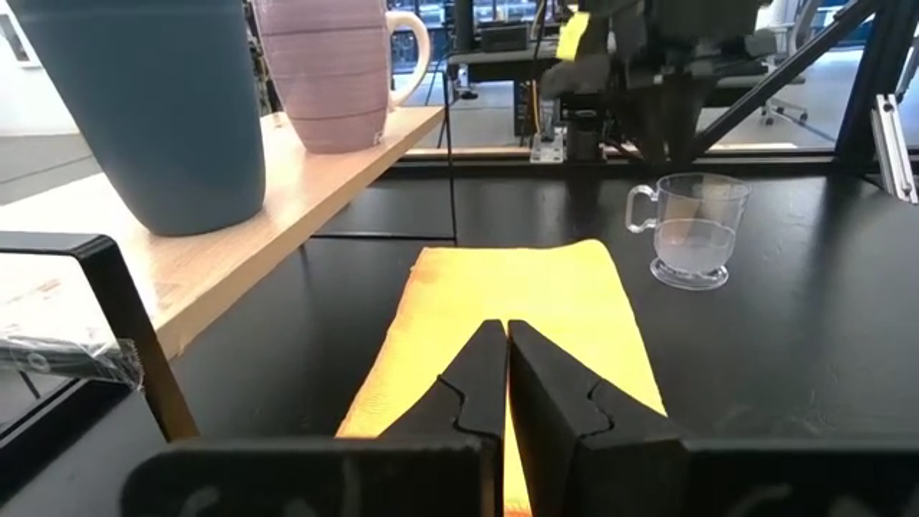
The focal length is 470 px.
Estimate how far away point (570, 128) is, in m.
0.699
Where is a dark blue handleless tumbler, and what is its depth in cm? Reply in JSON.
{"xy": [145, 59], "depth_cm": 16.6}
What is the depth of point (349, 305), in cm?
41.5
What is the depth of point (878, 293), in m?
0.375
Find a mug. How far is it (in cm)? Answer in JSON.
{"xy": [700, 200], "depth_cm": 37.8}
